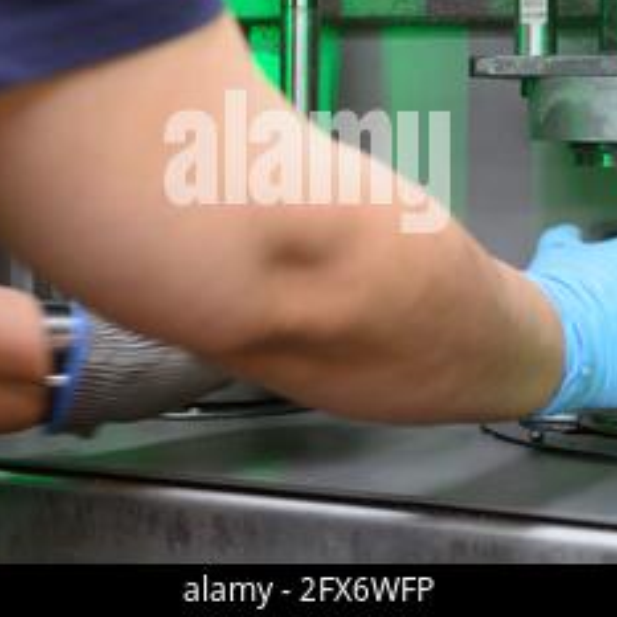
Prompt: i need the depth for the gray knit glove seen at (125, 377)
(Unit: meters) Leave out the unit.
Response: 1.66

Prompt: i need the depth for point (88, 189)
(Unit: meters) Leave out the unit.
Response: 1.12

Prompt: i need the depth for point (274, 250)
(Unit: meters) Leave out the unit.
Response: 1.18

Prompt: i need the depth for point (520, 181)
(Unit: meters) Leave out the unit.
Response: 1.94

